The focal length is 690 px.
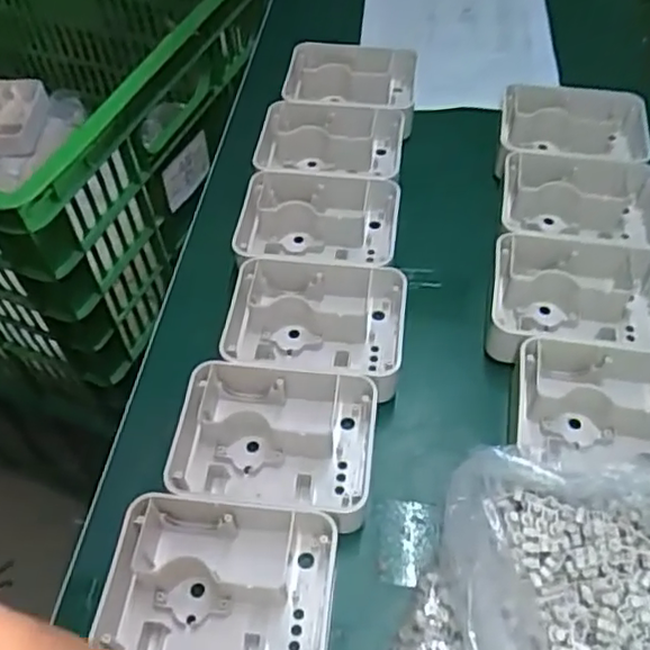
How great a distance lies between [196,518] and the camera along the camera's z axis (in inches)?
17.25

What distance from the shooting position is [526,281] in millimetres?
515

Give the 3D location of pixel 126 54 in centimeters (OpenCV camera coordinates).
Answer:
(-29.6, -40.4, 102.3)

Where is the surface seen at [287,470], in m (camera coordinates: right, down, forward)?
(-0.025, 0.098, 0.463)

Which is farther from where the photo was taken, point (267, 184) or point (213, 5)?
point (213, 5)

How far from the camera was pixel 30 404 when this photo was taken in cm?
91.8

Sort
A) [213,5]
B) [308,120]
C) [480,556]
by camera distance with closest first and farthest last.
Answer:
[480,556], [308,120], [213,5]

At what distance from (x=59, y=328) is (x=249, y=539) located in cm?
36.3

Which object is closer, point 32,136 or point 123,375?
point 123,375

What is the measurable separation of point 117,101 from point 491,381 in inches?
15.52

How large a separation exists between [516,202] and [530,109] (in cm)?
11.0

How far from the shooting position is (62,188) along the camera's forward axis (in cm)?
57.1

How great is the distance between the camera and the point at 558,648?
0.35m

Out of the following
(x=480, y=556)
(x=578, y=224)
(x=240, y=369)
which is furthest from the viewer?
(x=578, y=224)

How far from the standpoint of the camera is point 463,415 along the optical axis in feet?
1.63

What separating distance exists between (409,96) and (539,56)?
0.16 m

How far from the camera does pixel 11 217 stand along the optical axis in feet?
1.80

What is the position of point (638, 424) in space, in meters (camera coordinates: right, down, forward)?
(0.208, 0.066, 0.456)

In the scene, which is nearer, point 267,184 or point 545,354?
point 545,354

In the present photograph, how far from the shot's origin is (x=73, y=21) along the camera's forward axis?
1.00 metres

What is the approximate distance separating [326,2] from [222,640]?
686 mm

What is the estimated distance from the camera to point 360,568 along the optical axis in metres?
0.43
